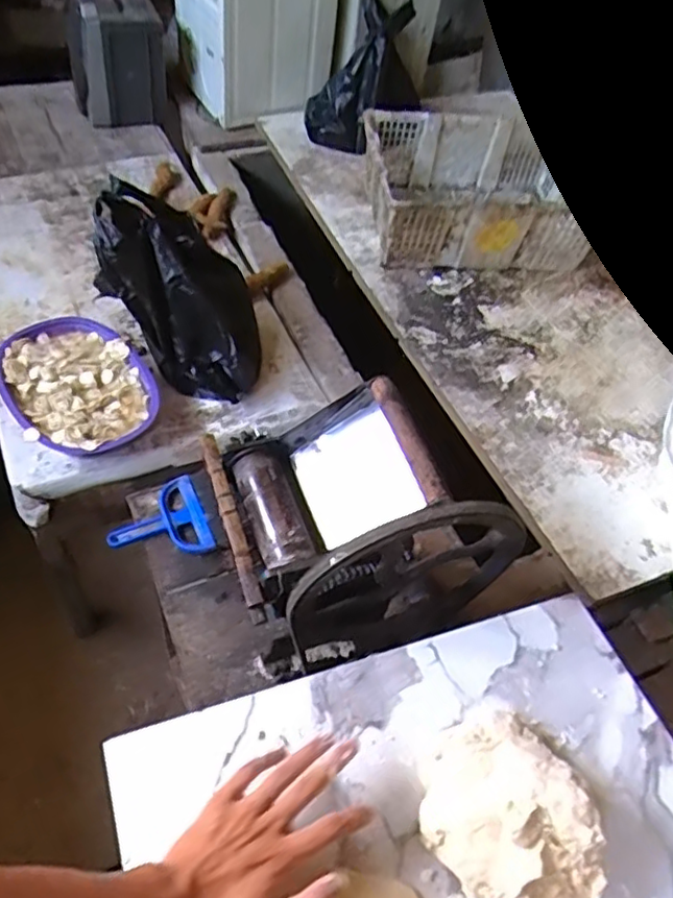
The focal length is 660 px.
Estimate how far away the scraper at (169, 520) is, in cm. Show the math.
Endpoints: (106, 538), (216, 539)
Real span ~ 16.1 cm
Apparent span = sqrt((216 - 106)**2 + (539 - 538)**2) = 110 px
Depth = focal length * real span / apparent span = 660 * 16.1 / 110 = 96.6 cm
